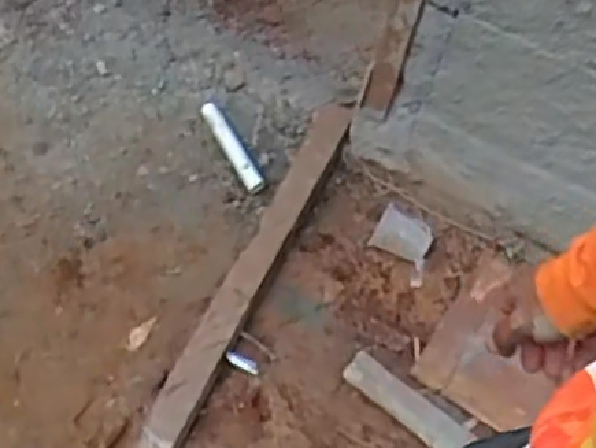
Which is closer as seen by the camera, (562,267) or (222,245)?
(562,267)

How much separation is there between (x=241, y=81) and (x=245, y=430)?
75.4 cm

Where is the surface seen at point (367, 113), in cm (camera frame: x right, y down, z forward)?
(13.3, -21.2, 166.5)

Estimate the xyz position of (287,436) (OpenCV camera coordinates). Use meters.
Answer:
(-0.019, 0.331, 1.405)

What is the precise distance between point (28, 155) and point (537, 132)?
940 millimetres

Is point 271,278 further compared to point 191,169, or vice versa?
point 191,169

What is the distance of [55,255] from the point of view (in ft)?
5.030

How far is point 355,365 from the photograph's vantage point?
1461 mm

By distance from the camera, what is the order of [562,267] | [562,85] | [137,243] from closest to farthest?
1. [562,267]
2. [562,85]
3. [137,243]

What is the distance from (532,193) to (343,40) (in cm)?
57.7

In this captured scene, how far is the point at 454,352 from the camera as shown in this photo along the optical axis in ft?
4.912

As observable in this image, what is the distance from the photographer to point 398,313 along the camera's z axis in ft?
5.102

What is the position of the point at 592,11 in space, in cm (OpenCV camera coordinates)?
(43.3, -31.4, 130.1)

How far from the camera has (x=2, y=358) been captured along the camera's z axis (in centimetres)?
143.4

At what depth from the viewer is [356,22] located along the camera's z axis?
1.985 metres

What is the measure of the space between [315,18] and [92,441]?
1.071 meters

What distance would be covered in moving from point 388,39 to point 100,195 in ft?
1.991

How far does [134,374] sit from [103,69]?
0.705m

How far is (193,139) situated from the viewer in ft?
5.721

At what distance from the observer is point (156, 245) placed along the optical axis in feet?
5.143

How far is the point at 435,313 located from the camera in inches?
61.52

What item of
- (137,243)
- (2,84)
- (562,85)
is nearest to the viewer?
(562,85)

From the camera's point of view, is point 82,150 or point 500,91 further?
point 82,150
